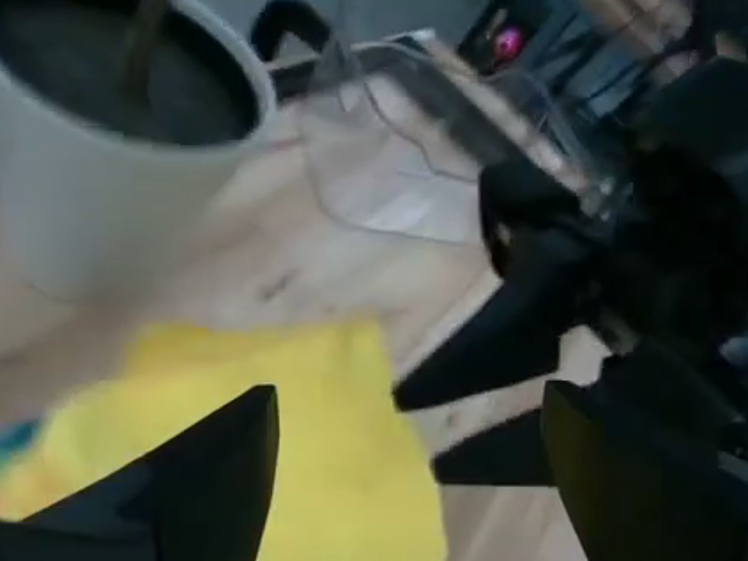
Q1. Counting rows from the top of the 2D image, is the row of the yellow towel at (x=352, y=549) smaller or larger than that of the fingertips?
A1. Larger

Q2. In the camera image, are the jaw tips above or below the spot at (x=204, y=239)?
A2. Below

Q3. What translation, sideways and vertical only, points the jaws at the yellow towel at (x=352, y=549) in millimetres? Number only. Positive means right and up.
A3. (-12, -121)

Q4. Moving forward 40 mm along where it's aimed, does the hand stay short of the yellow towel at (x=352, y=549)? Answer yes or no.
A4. Yes

